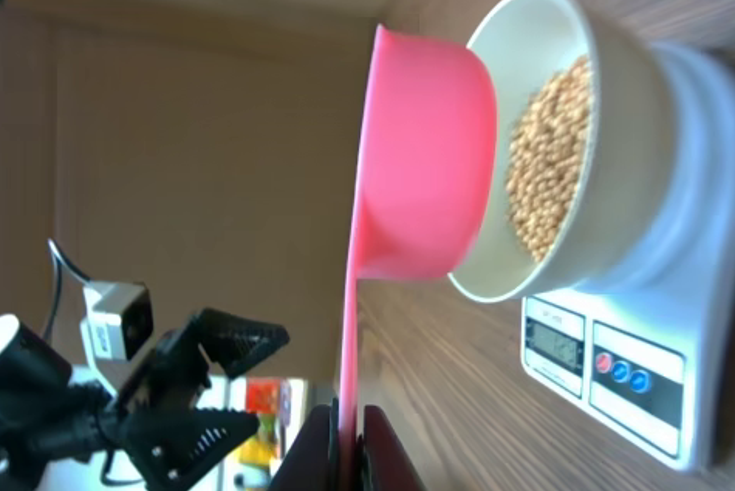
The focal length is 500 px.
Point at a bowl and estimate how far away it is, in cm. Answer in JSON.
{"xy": [537, 30], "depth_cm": 28.6}
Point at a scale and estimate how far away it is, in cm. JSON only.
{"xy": [624, 336], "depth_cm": 27.8}
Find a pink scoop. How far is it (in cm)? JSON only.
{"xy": [413, 137], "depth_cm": 12.1}
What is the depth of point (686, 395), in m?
0.239
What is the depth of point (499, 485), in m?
0.430
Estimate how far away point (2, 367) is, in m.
0.342
